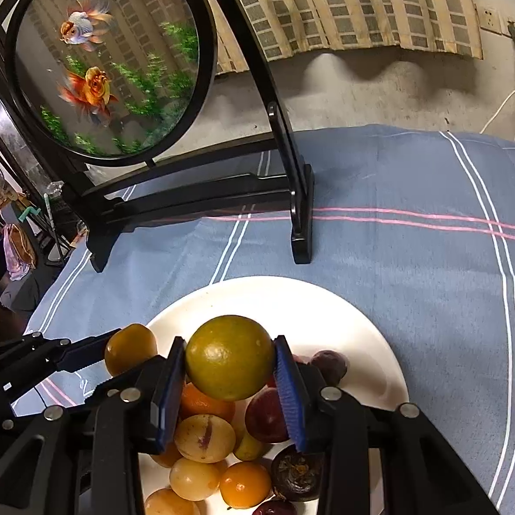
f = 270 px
With the gripper opened to 8.8cm, will the round green-yellow citrus fruit seen at (229, 357) fit between the fingers? (yes/no) Answer: Yes.
Depth check: which is nearer the camera, the black wooden stand seen at (113, 73) or the round green-yellow citrus fruit seen at (229, 357)? Answer: The round green-yellow citrus fruit.
Estimate the distance from the camera to the round white plate seen at (345, 313). Answer: 18.7cm.
